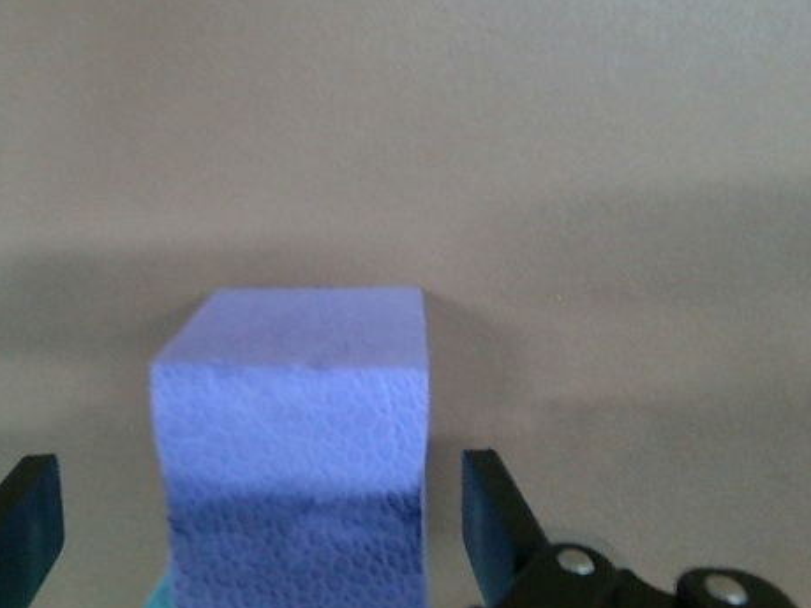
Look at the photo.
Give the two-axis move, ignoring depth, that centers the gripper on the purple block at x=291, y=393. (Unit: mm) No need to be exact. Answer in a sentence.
Shift 7mm to the right and 29mm up.

